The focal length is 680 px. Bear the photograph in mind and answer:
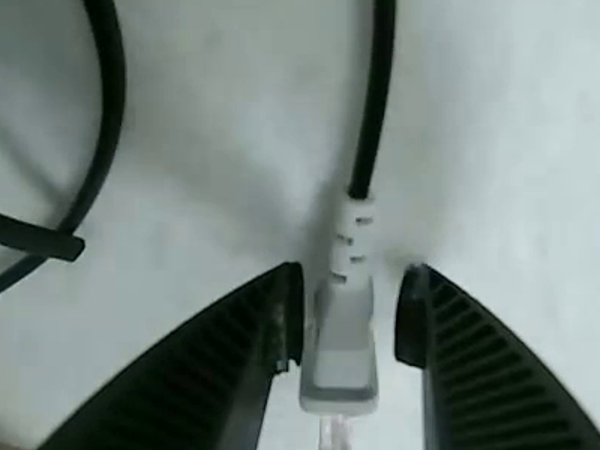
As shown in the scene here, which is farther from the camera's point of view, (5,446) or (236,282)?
(5,446)

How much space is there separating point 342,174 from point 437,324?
0.030 meters

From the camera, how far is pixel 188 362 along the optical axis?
10.4 centimetres

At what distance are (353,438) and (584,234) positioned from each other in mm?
73

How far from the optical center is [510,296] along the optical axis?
0.126 metres

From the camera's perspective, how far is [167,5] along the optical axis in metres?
0.105

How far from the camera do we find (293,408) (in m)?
0.156

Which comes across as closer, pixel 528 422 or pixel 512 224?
pixel 528 422

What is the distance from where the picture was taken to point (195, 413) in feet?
0.312

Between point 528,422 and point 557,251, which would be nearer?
point 528,422

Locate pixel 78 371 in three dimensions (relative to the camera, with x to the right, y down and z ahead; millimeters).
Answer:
(-51, 33, 161)

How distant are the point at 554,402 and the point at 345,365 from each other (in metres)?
0.041

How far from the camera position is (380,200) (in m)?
0.119

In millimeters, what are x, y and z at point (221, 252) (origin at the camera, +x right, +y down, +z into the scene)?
(-15, 5, 132)

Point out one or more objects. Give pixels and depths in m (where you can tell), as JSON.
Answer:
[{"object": "bendy cord", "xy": [381, 66]}, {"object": "white plug", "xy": [341, 356], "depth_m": 0.124}]

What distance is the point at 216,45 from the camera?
0.352 feet

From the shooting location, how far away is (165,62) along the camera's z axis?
111mm

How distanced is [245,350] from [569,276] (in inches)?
2.32
